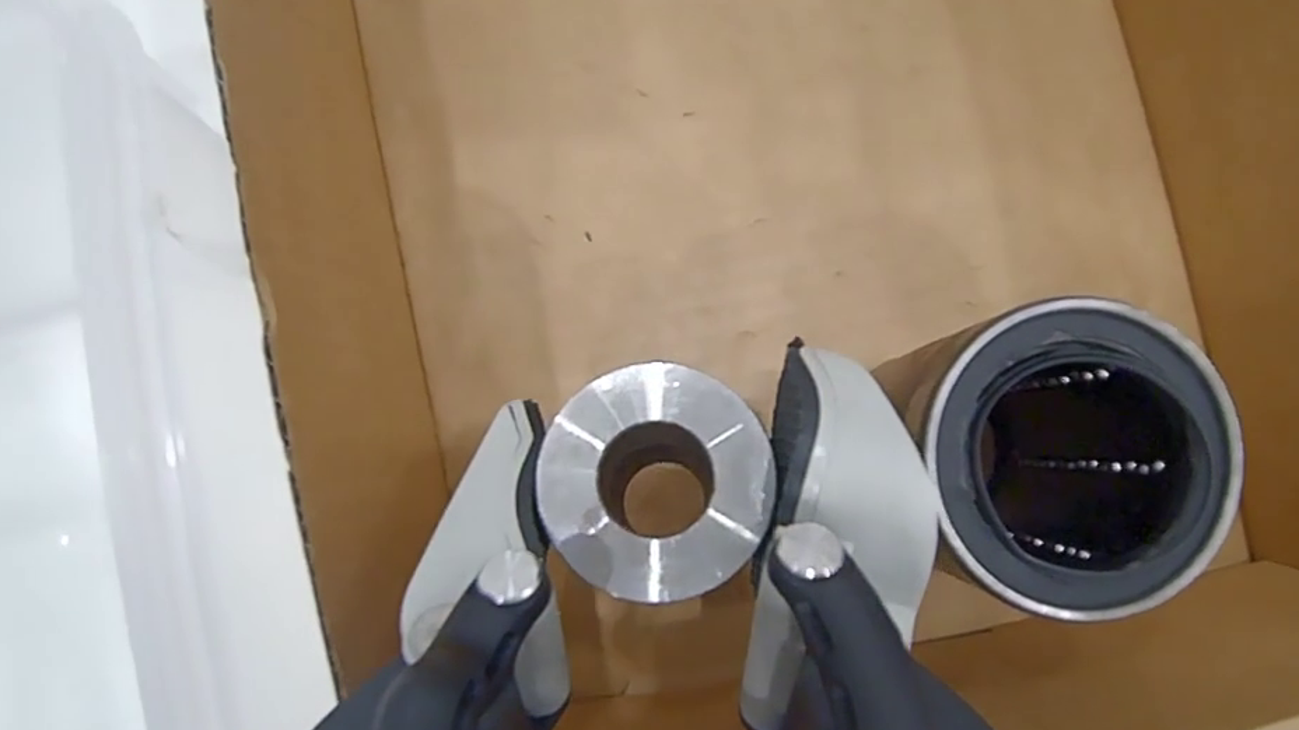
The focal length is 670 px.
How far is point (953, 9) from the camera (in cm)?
17.5
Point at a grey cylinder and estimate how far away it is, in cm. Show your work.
Position in the image: (1145, 491)
Opposite edges: (1025, 306), (1132, 612)
Apparent size = √((1132 - 1025)² + (612 - 306)²) = 324 px
Physical size ≈ 5.2 cm
Distance = focal length × physical size / apparent size = 670 × 5.2 / 324 = 10.8 cm
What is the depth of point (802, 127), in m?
0.176
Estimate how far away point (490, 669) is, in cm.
7.8
